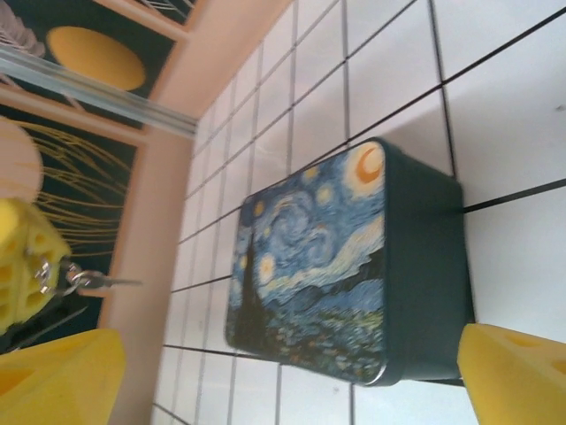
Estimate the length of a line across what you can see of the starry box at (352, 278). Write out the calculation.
Actual size ≈ 12.7 cm
Edge pixels: (340, 378), (370, 139)
Size in pixels = √((370 - 340)² + (378 - 139)²) = 241 px
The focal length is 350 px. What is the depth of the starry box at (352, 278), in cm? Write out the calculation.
Distance from the camera = focal length × actual size / size in pixels = 350 × 12.7 / 241 = 18.4 cm
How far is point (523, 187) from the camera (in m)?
0.192
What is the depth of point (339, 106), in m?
0.358
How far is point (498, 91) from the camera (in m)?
0.217
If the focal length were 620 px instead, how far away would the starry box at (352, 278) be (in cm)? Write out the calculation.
Distance from the camera = focal length × actual size / size in pixels = 620 × 12.7 / 241 = 32.7 cm
